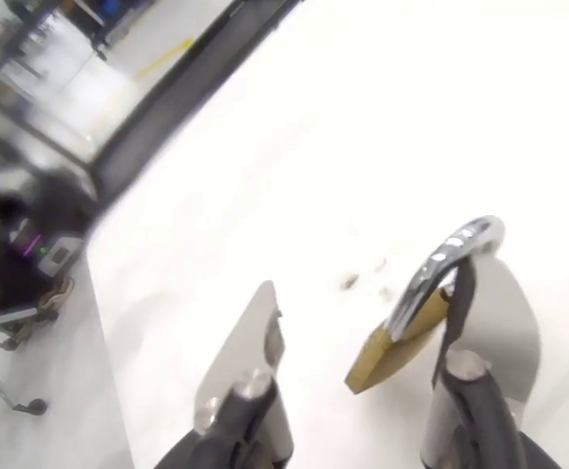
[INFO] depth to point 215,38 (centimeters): 120.2
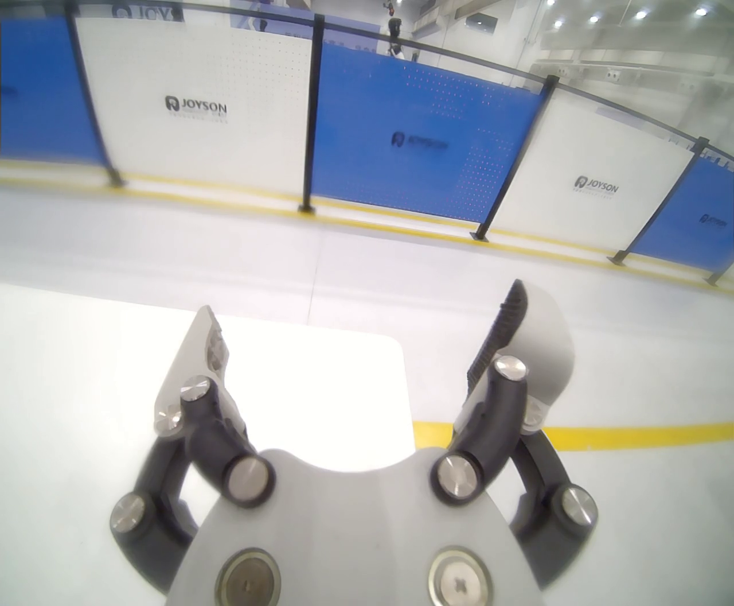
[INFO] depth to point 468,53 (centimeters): 168.1
